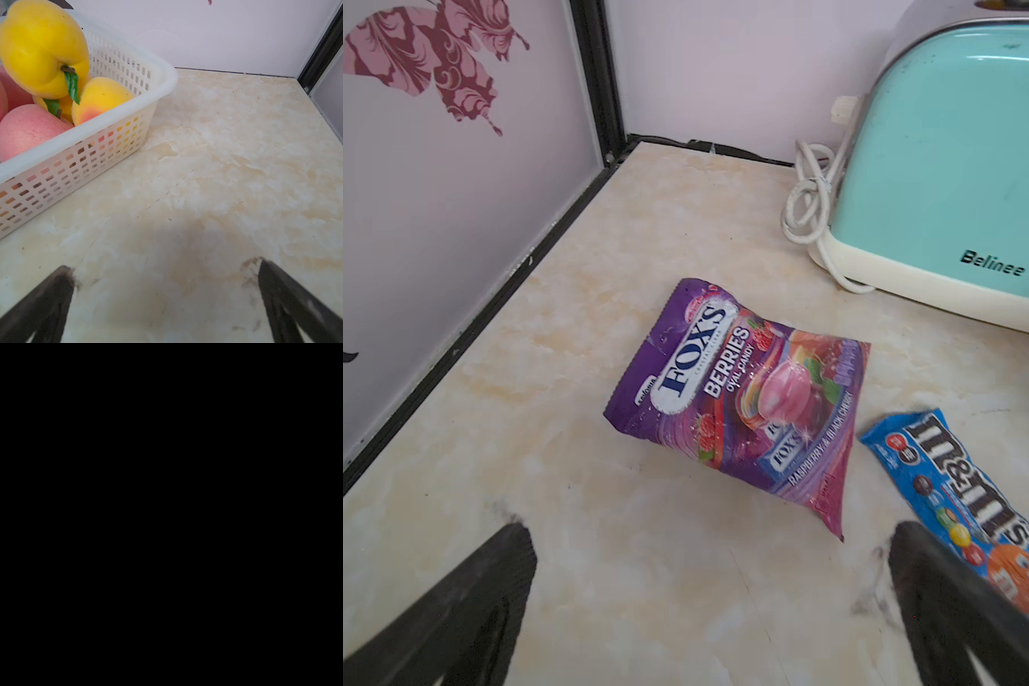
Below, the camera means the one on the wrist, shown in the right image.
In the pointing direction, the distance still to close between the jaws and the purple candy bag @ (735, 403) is 14.0 centimetres.
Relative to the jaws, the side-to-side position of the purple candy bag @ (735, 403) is 1.9 centimetres right.
